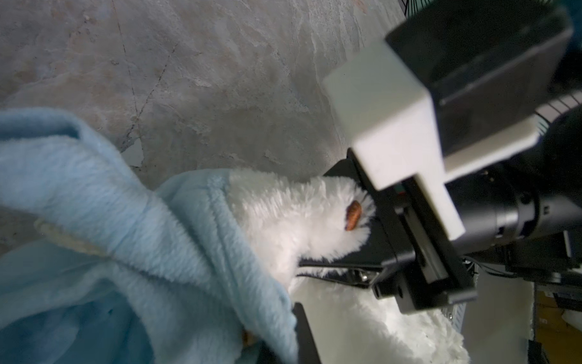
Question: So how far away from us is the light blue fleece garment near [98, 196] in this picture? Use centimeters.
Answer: 6 cm.

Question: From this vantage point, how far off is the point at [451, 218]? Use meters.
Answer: 0.09 m.

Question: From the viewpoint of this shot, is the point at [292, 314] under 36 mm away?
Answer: No.

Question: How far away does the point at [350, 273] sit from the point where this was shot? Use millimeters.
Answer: 117 mm.

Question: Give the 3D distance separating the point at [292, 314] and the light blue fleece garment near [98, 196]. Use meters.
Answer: 0.07 m.

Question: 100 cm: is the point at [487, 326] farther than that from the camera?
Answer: No.

